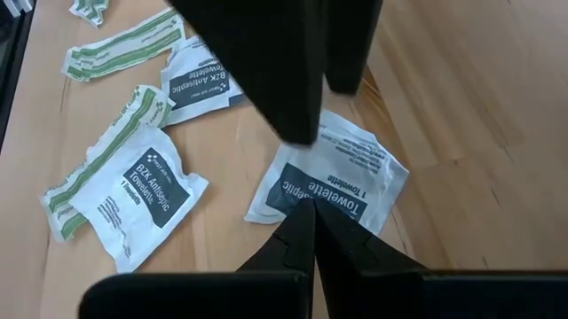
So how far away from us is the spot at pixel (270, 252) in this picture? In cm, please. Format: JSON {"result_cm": 6.5}
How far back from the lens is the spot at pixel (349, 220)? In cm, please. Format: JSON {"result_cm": 8.4}
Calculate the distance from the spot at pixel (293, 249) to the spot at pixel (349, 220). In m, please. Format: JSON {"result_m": 0.024}
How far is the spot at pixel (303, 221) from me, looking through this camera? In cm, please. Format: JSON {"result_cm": 8.3}
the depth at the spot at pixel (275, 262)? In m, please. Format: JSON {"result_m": 0.061}
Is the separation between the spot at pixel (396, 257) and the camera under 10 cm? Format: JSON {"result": true}
